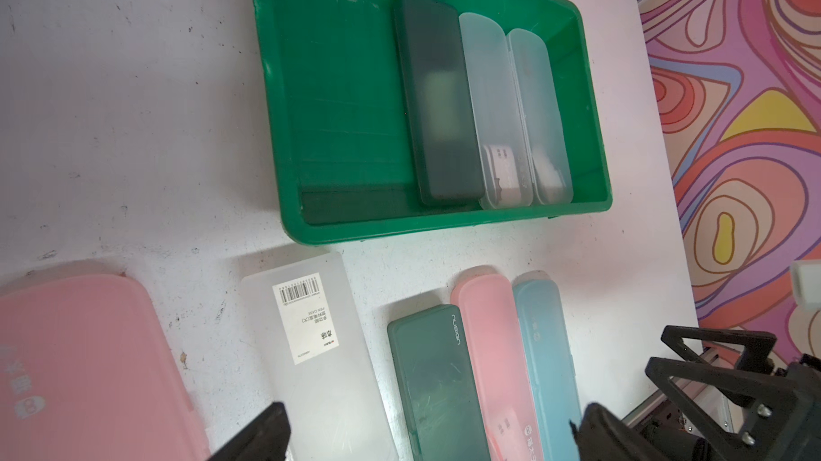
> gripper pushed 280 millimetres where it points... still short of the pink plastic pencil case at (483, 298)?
No.
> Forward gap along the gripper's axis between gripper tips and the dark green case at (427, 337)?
Approx. 14.6 centimetres.
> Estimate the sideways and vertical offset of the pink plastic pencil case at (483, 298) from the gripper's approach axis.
Right 5.4 centimetres and down 9.7 centimetres.
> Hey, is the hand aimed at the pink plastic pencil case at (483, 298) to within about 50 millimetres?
No.
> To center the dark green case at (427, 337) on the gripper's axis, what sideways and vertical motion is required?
Left 0.5 centimetres and down 10.0 centimetres.
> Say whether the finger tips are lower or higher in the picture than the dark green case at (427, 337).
Lower.
